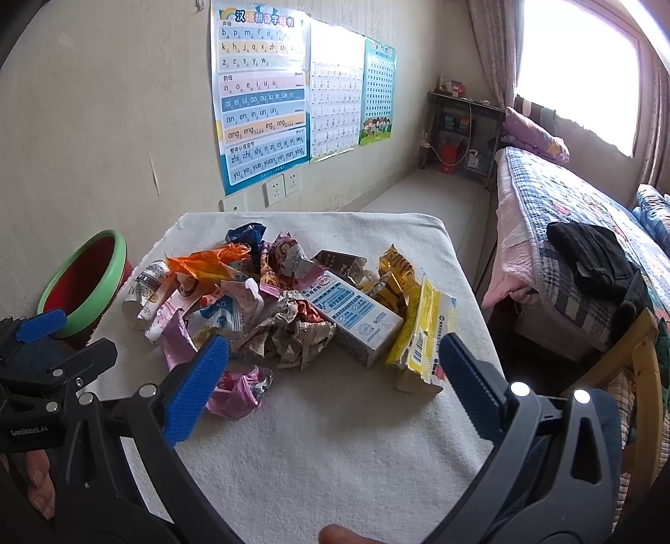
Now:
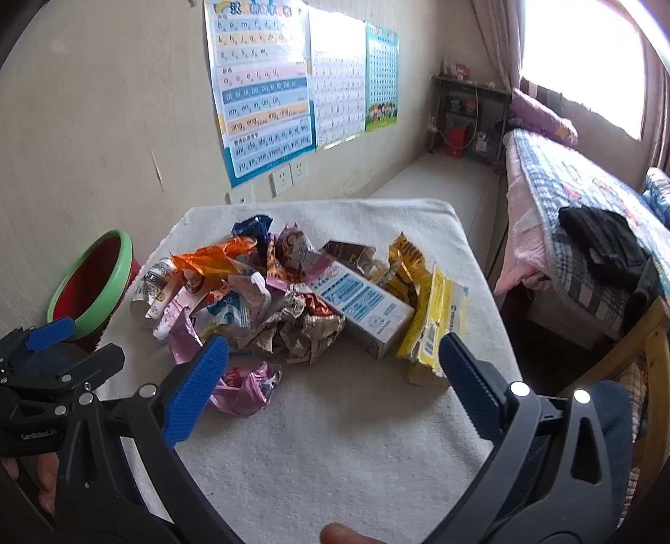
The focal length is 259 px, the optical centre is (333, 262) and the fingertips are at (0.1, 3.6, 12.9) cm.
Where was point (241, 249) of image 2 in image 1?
[235, 255]
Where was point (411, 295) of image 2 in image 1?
[401, 305]
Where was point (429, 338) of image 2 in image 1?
[417, 346]
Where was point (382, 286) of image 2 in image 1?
[372, 296]
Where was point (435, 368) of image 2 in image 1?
[424, 375]
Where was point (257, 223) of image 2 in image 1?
[251, 231]
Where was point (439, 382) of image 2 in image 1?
[427, 390]
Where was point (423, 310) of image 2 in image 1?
[411, 320]
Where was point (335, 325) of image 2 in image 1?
[327, 331]
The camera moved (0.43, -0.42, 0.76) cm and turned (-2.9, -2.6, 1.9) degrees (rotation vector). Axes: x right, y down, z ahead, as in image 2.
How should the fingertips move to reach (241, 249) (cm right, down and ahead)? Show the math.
In image 1: (235, 255)
Lens distortion: small
Without the rotation = (235, 255) rotated by (2.9, 2.6, -1.9) degrees = (248, 245)
Shift in x = 248 - 241 = 7 px, too small to triangulate
Depth ~ 30.6 cm
Right of the camera ~ -11.3 cm
Down from the camera ~ -1.6 cm
Offset = (right, down, depth) - fingertips = (-11.3, -1.6, 30.6) - (0.1, 3.6, 12.9) = (-11.4, -5.2, 17.7) cm
Between the fingers? no
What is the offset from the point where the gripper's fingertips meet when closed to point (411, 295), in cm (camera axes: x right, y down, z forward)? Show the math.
In image 1: (401, 305)
Lens distortion: small
Without the rotation = (401, 305) rotated by (2.9, 2.6, -1.9) degrees = (414, 290)
Shift in y = 290 - 295 = -5 px, too small to triangulate
Depth ~ 27.1 cm
Right of the camera ~ 8.6 cm
Down from the camera ~ 3.6 cm
Offset = (right, down, depth) - fingertips = (8.6, 3.6, 27.1) - (0.1, 3.6, 12.9) = (8.5, 0.0, 14.2) cm
Between the fingers? no
